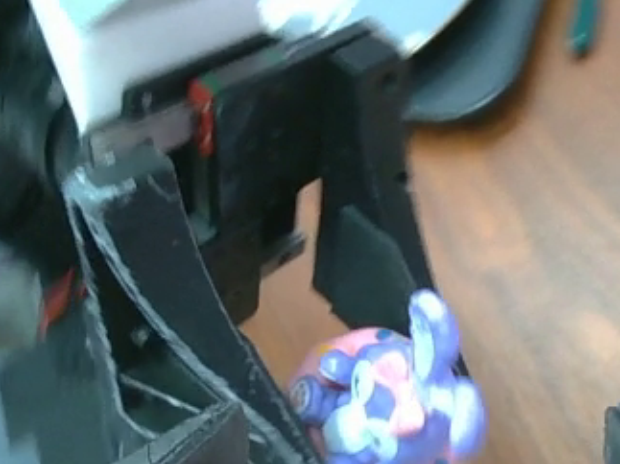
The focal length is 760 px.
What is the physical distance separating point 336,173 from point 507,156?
0.229m

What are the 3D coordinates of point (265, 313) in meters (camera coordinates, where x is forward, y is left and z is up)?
(0.460, 0.026, -0.049)

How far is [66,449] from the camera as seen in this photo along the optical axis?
1.533 feet

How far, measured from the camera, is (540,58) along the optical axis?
46.4 centimetres

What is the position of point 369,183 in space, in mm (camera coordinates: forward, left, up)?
(228, -18, 14)

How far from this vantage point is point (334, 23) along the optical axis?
0.549 metres

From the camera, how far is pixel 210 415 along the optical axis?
0.437ft

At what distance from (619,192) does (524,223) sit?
5.3 cm

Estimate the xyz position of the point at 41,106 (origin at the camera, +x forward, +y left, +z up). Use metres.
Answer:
(0.239, 0.077, 0.036)

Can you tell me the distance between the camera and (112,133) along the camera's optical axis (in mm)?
191

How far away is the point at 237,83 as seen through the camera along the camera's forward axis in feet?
0.656

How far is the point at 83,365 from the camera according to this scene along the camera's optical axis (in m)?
0.493

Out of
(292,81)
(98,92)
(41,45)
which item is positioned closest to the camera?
(98,92)

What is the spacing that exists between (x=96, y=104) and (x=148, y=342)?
6.8 cm

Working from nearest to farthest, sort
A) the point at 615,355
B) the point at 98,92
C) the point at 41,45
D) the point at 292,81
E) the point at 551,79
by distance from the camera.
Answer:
the point at 98,92 < the point at 292,81 < the point at 41,45 < the point at 615,355 < the point at 551,79

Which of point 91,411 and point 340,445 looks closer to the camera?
point 340,445

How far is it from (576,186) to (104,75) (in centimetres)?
29.5

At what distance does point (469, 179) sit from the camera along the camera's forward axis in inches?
17.44

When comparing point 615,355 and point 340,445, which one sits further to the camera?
point 615,355

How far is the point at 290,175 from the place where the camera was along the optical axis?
0.777 ft

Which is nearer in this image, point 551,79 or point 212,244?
point 212,244

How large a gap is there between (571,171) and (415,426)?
26.8cm

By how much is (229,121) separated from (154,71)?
22 millimetres
